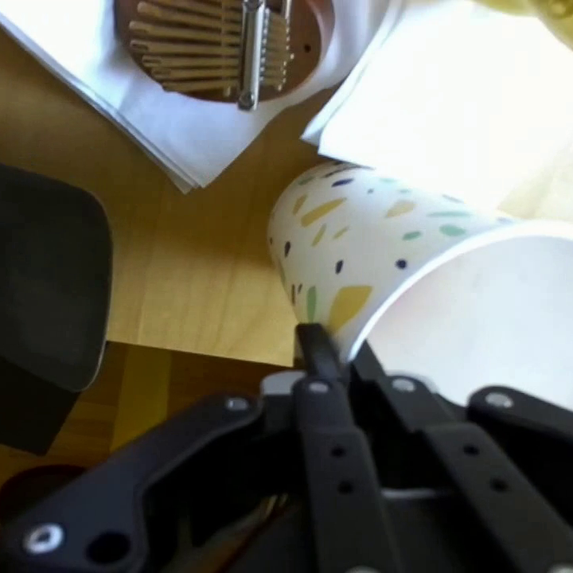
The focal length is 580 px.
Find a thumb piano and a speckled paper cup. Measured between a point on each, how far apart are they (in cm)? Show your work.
Thumb piano: at (183, 56), depth: about 19.4 cm
Speckled paper cup: at (329, 231), depth: about 19.0 cm
Gap in the image plane: about 7.6 cm
Depth gap = 19.4 - 19.0 = 0.4 cm
Distance = sqrt(gap in the image plane^2 + depth gap^2) = sqrt(7.6^2 + 0.4^2) = 7.6 cm
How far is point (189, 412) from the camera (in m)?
0.117
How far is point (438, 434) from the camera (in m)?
0.102
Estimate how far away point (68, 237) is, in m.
0.213
